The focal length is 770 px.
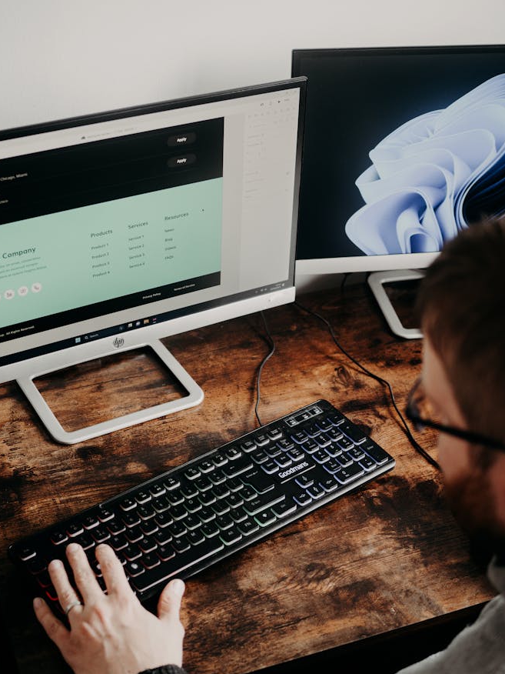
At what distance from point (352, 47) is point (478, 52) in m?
0.22

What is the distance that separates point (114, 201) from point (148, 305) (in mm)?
204

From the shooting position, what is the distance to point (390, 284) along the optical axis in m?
1.65

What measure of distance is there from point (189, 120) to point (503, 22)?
2.67ft

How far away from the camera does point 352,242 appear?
143cm

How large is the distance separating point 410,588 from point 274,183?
2.18 feet

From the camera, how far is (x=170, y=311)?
1296 millimetres

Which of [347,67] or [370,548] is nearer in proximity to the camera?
[370,548]

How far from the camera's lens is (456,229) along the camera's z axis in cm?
144

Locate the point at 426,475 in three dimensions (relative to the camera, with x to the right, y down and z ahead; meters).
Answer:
(0.27, 0.21, 1.18)

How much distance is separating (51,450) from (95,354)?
175mm

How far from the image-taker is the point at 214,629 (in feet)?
3.09

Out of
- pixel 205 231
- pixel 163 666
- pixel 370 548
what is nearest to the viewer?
pixel 163 666

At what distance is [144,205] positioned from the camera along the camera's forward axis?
117 cm

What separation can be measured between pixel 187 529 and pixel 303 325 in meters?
0.59

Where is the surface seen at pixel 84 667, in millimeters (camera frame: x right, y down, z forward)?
(-188, 370, 861)

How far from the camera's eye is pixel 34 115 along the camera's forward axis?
51.4 inches

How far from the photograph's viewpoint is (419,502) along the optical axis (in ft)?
3.72

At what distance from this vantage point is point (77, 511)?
1.09 m

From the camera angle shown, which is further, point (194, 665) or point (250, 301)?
point (250, 301)

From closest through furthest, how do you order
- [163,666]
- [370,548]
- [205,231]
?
[163,666], [370,548], [205,231]

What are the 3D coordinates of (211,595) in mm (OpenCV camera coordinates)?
(-52, 330, 981)

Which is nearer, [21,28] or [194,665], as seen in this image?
[194,665]
